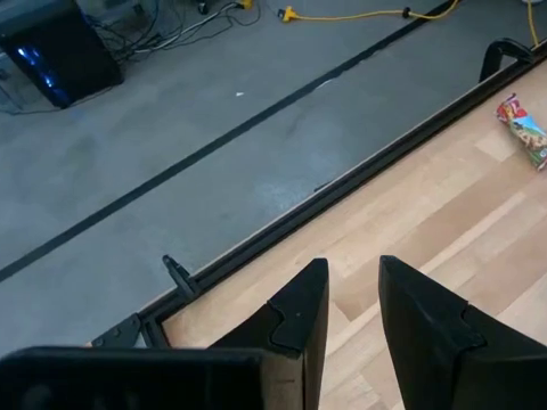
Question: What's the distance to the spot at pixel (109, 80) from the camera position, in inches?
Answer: Approximately 106.8 inches.

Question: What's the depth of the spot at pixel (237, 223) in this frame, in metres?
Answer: Approximately 1.670 metres.

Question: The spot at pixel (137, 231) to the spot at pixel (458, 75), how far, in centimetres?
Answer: Approximately 183.5 centimetres.

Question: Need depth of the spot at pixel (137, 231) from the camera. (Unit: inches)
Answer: Approximately 71.1 inches.

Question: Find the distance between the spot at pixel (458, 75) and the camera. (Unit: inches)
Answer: Approximately 74.8 inches.

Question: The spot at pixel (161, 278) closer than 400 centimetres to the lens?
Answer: Yep.

